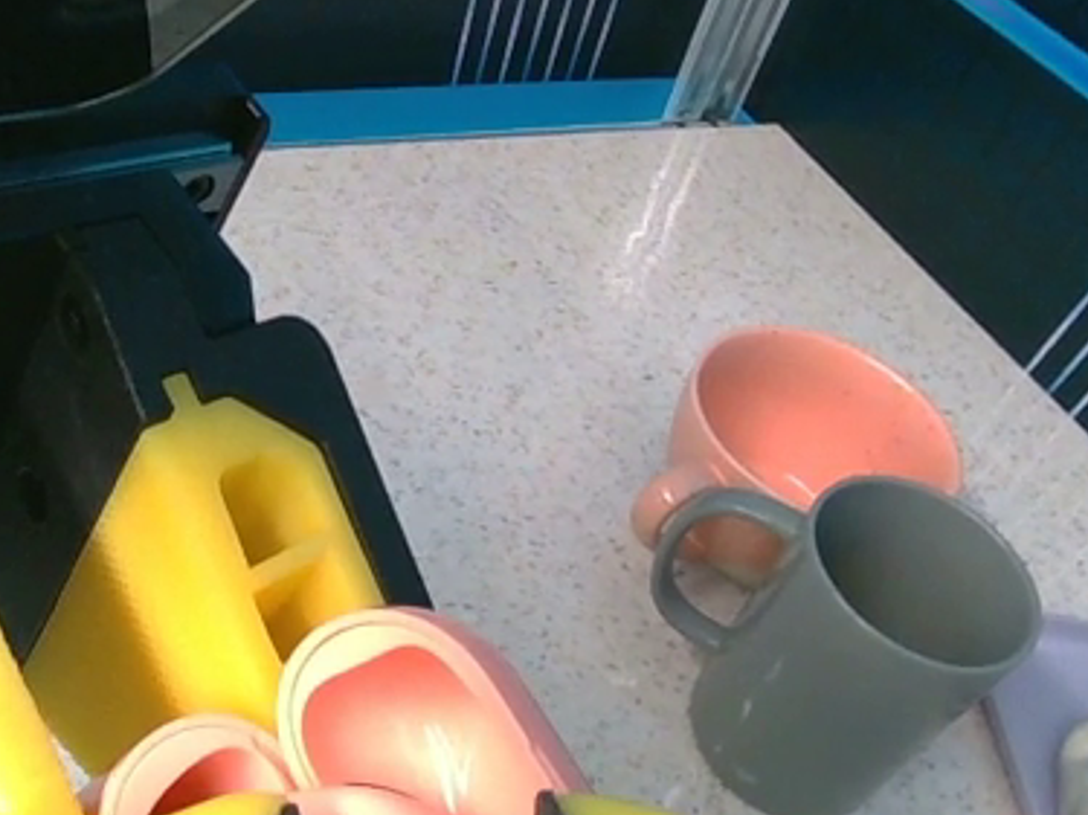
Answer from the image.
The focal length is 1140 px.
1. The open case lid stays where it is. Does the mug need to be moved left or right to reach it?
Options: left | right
left
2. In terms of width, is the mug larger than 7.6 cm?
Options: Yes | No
Yes
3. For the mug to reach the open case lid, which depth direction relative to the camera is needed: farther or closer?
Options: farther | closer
closer
